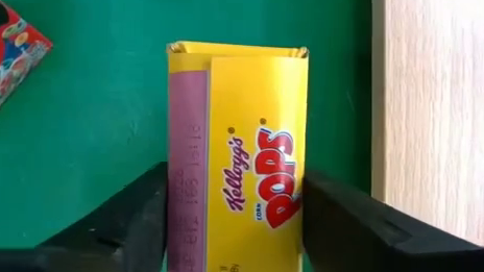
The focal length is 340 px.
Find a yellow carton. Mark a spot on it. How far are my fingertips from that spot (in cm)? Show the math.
Where the fingertips would meet: pixel (240, 180), depth ~ 10.9 cm
Yellow carton: pixel (238, 83), depth ~ 8.5 cm
Forward = object depth - fingertip depth = 8.5 - 10.9 = -2.4 cm
Right of the fingertips ~ -0.3 cm
Down from the fingertips ~ -2.8 cm
Straight-line distance = sqrt(forward**2 + right**2 + down**2) = sqrt((-2.4)**2 + (-0.3)**2 + (-2.8)**2) = 3.7 cm
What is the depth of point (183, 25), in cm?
21.5
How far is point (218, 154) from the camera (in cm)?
8.6
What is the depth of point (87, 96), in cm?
20.7
